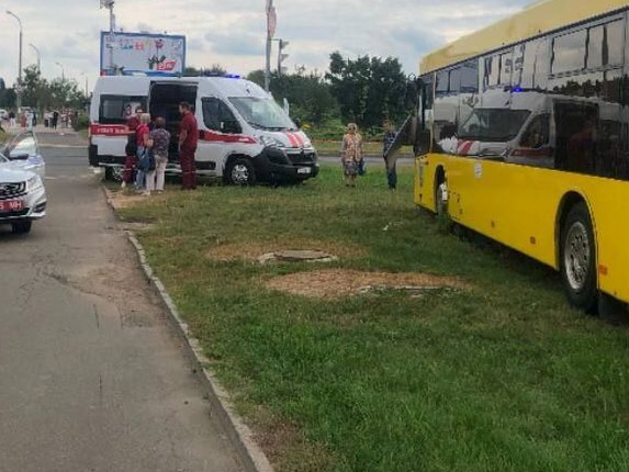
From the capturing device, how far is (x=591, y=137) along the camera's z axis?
7.91 m

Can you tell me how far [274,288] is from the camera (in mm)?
9344

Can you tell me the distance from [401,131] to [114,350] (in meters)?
11.2

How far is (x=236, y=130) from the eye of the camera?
2119cm

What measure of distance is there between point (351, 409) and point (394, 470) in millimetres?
954

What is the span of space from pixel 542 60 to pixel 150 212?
352 inches

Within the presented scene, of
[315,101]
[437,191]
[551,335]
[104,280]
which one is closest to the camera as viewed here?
[551,335]

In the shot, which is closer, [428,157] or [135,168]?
[428,157]

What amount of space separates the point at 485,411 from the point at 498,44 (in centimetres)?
685

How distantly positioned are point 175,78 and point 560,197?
15.0 m

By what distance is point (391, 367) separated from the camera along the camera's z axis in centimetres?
621

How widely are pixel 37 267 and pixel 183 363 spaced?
4.67m

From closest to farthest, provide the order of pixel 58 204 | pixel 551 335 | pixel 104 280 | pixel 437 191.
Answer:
pixel 551 335
pixel 104 280
pixel 437 191
pixel 58 204

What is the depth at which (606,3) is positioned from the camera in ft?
25.5

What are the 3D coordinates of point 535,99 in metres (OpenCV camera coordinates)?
(2.33, -1.44, 9.55)

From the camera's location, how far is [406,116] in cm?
1755

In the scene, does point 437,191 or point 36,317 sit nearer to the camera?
point 36,317

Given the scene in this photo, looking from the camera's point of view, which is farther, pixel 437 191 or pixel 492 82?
pixel 437 191

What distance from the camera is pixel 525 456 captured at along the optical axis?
4.51 meters

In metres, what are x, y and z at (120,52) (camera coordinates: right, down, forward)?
(-6.70, -6.34, 31.22)

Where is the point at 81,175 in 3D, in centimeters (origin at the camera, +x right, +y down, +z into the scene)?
(-666, -176, 2619)

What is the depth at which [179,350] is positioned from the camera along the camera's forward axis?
285 inches

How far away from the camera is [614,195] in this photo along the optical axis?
24.2ft
